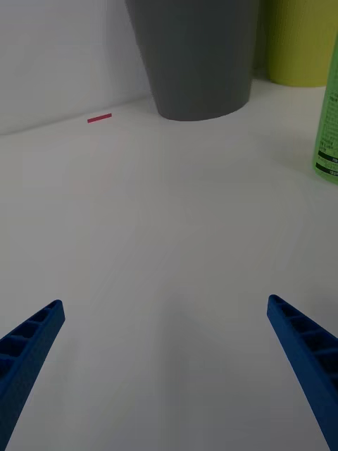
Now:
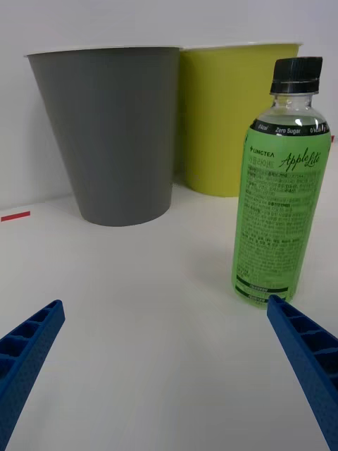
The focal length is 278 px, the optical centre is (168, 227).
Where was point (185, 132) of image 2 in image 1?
[272, 7]
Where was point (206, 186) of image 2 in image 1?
[291, 75]
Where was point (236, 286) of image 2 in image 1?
[317, 163]
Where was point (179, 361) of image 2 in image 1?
[253, 222]
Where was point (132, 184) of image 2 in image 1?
[209, 71]
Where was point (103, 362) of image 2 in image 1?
[183, 221]
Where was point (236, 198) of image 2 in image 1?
[326, 87]
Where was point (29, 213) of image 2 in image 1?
[110, 114]
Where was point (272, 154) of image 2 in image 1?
out of view
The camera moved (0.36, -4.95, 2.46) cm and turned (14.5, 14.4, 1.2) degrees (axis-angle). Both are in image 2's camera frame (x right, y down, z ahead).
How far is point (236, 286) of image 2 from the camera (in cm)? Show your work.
Match in image 1: (317, 163)
Lens distortion: small
Corrected for the turn = (317, 163) rotated by (-14.5, -14.4, -1.2) degrees = (233, 235)
Parallax in y = 235 - 286 = -51 px
Pixels from centre = 235 - 227 = 8 px
Depth = (focal length × move down - pixels from centre × move ahead) / parallax = (278 × (-4.95) - 8 × 2.46) / (-51) = (-1376.1 - 19.68) / (-51) = -1395.78 / (-51) = 27.4 cm
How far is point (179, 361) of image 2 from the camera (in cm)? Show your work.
Match in image 1: (253, 222)
Lens distortion: small
Corrected for the turn = (253, 222) rotated by (-14.5, -14.4, -1.2) degrees = (182, 292)
Parallax in y = 292 - 361 = -69 px
Pixels from centre = 292 - 227 = 65 px
Depth = (focal length × move down - pixels from centre × move ahead) / parallax = (278 × (-4.95) - 65 × 2.46) / (-69) = (-1376.1 - 159.9) / (-69) = -1536 / (-69) = 22.3 cm
